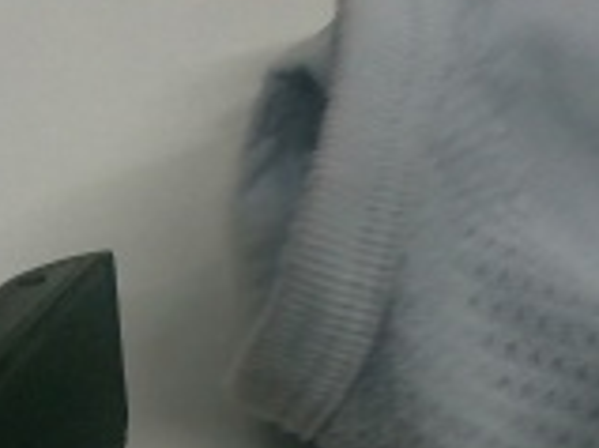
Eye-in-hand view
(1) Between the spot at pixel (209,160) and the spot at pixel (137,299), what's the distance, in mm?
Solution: Approximately 36 mm.
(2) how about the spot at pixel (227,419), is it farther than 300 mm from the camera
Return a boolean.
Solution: False
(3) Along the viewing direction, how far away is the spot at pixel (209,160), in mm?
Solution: Approximately 172 mm.
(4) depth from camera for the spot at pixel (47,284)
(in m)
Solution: Approximately 0.090 m.
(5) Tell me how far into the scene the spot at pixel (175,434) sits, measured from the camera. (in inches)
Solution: Approximately 5.3 in.
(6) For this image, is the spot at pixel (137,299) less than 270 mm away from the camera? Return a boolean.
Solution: True
